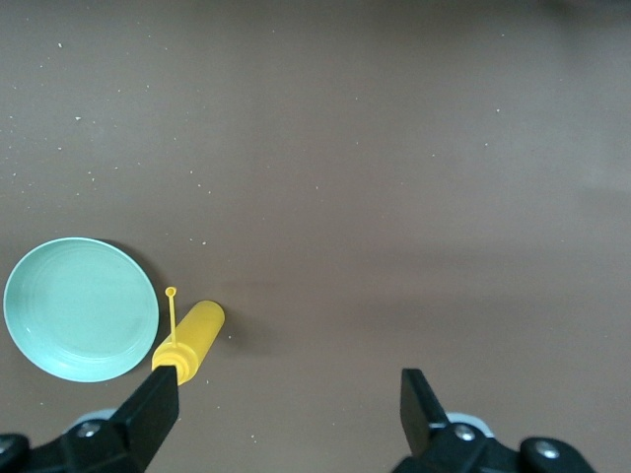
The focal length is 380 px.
Taking depth into account, what's the distance between the point at (592,87) and the point at (257,281)?
A. 1017 millimeters B. 2004 millimeters C. 262 millimeters D. 516 millimeters

D.

depth from camera for the point at (191,97)
A. 484 millimeters B. 699 millimeters C. 335 millimeters D. 1009 millimeters

A.

Can you tell how far the point at (532,356) is from the camera?
A. 332 millimeters B. 556 millimeters C. 929 millimeters

B.

which one closer to camera, the point at (207,433) or the point at (188,36)?
A. the point at (207,433) B. the point at (188,36)

B.

From where this photo was taken, how far away is the point at (592,87)?
A. 247 millimeters B. 500 millimeters

B.

